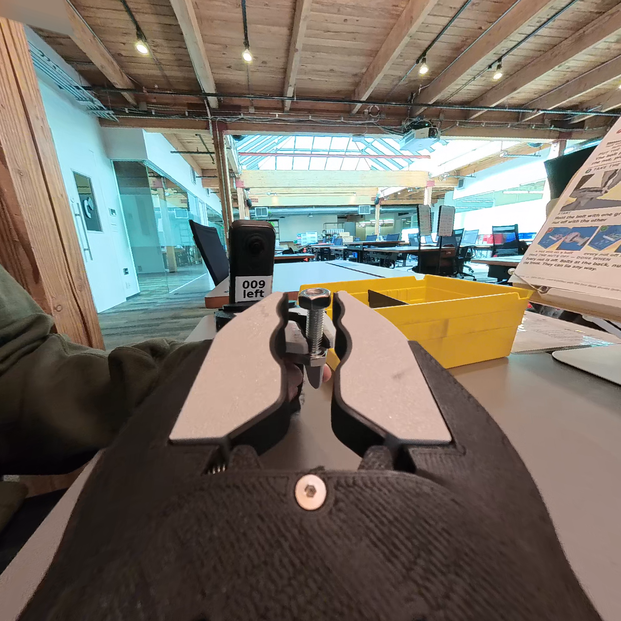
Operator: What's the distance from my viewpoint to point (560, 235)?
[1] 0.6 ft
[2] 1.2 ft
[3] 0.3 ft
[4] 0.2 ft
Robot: 2
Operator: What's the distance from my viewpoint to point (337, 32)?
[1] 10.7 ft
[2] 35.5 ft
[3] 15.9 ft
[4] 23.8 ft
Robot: 1
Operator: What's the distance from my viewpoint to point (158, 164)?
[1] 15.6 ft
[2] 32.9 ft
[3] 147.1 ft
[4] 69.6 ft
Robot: 1
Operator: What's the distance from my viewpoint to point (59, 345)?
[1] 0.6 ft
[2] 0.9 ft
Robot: 2
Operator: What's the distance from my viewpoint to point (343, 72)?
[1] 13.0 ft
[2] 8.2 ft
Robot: 1
